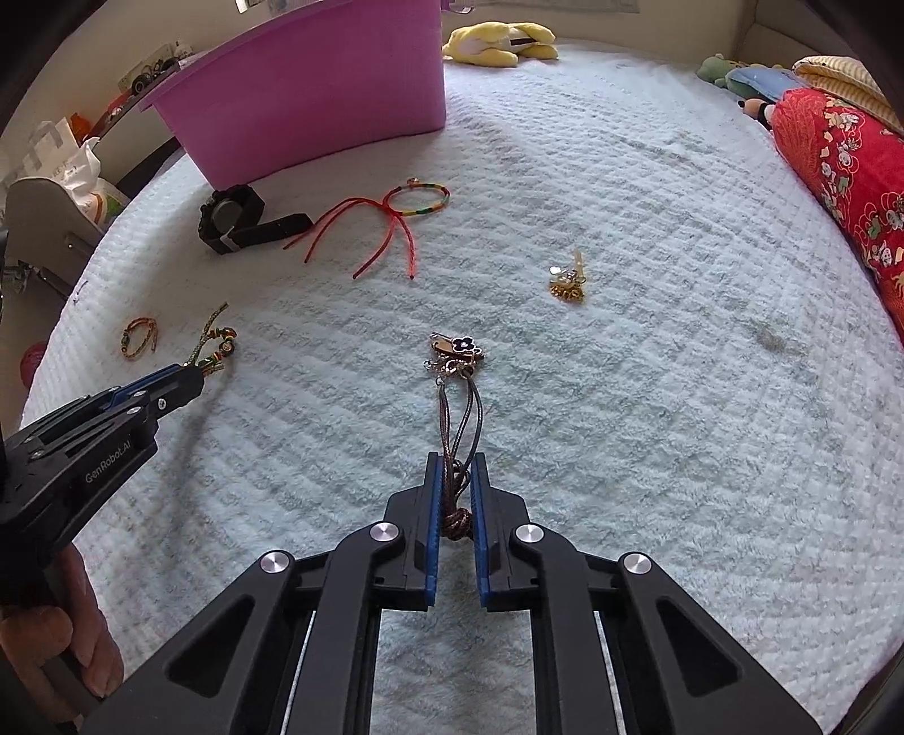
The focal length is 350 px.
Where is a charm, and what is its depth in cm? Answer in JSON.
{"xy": [456, 353], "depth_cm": 16.2}
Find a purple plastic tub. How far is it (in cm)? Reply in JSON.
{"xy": [365, 93], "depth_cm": 24.6}
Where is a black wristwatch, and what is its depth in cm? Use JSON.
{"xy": [224, 207], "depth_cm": 24.4}
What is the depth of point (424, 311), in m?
0.181
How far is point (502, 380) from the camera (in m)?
0.158
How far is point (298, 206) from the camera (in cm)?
25.8
